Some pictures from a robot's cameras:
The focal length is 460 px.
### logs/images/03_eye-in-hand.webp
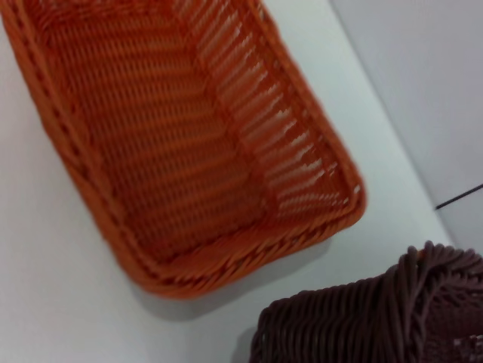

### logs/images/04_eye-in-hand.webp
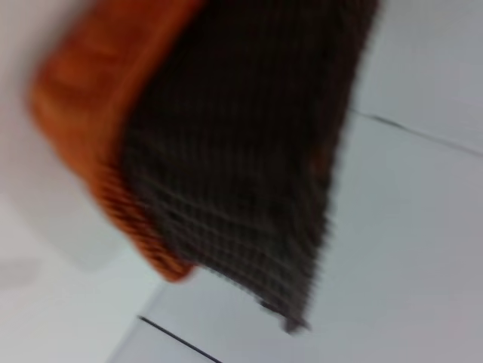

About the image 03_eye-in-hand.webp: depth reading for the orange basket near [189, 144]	37.8 cm
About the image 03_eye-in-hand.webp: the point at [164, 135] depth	37.1 cm
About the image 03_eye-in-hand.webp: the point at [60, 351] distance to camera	29.0 cm
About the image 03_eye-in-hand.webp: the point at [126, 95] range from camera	37.1 cm
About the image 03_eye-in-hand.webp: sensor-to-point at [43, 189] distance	32.5 cm
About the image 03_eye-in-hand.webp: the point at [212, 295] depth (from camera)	34.8 cm
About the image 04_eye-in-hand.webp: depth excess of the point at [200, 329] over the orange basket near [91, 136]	32.6 cm
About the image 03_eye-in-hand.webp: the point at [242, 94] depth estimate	40.5 cm
